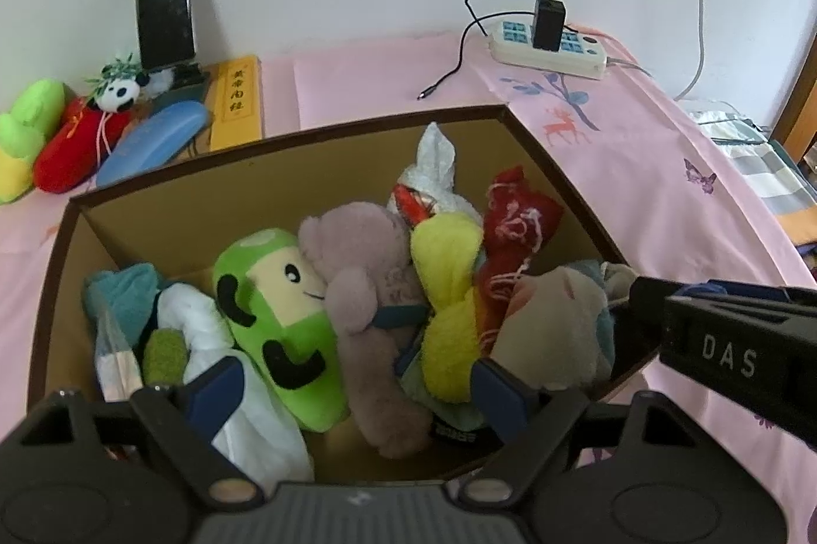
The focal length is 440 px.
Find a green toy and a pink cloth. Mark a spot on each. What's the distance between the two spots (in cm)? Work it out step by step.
Green toy: at (268, 292), depth: about 24.4 cm
Pink cloth: at (678, 231), depth: about 34.4 cm
Difference in the image plane: about 36.3 cm
Depth difference = 34.4 - 24.4 = 10.0 cm
Straight-line distance = sqrt(difference in the image plane^2 + depth difference^2) = sqrt(36.3^2 + 10.0^2) = 37.7 cm
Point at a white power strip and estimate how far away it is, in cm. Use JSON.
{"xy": [581, 55], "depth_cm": 49.4}
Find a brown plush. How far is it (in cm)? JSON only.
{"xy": [356, 247], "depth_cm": 25.3}
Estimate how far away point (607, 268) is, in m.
0.200
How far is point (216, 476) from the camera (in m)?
0.062
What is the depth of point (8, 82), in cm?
43.8
